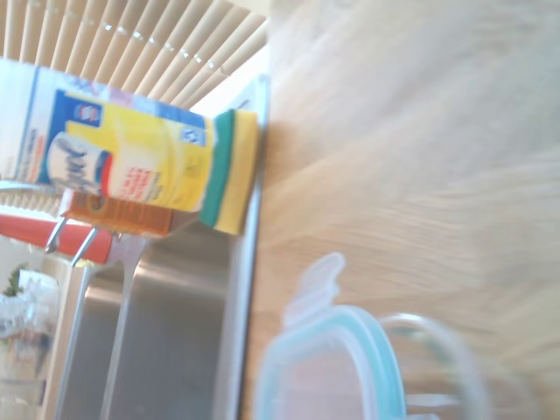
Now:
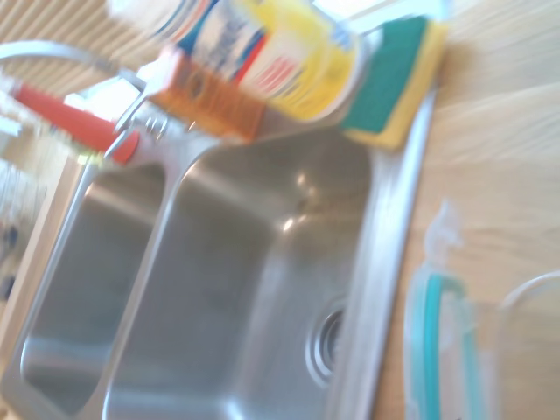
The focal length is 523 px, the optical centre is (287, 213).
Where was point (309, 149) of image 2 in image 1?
[210, 233]
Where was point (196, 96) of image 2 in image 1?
[99, 209]
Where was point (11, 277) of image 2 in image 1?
[44, 381]
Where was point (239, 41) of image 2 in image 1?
[87, 167]
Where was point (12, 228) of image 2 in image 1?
[43, 335]
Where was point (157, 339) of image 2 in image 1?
out of view
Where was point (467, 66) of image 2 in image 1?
[278, 147]
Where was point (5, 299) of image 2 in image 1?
[41, 403]
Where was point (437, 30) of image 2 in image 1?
[247, 117]
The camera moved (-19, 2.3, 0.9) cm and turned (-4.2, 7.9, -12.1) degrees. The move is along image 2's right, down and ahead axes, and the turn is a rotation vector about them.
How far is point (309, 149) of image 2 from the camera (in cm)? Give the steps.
Match in image 1: (210, 233)
Lens distortion: small
With the camera's turn undone = (210, 233) rotated by (4.2, -7.9, 12.1) degrees = (136, 170)
Parallax in x = 136 - 309 = -173 px
Pixels from centre = 136 - 287 = -151 px
Depth = (focal length * move right - pixels from centre * move ahead) / parallax = (523 * (-19) - (-151) * 0.9) / (-173) = (-9937 - (-135.9)) / (-173) = -9801.1 / (-173) = 56.7 cm
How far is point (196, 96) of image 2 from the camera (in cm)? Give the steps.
Match in image 1: (99, 209)
Lens distortion: small
With the camera's turn undone = (99, 209) rotated by (4.2, -7.9, 12.1) degrees = (21, 119)
Parallax in x = 21 - 196 = -175 px
Pixels from centre = 21 - 287 = -266 px
Depth = (focal length * move right - pixels from centre * move ahead) / parallax = (523 * (-19) - (-266) * 0.9) / (-175) = (-9937 - (-239.4)) / (-175) = -9697.6 / (-175) = 55.4 cm
